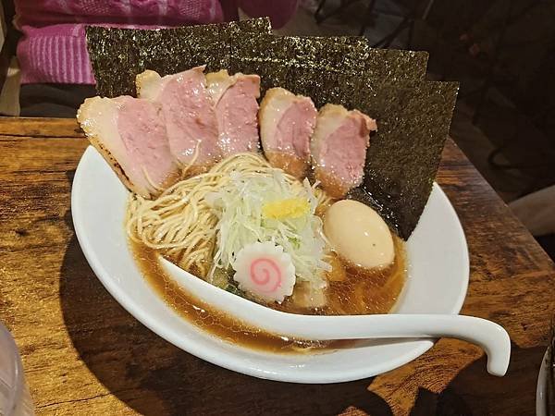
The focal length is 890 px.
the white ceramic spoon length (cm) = 19.2
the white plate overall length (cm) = 21.0
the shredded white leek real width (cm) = 8.0
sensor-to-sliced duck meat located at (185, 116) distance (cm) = 59.0
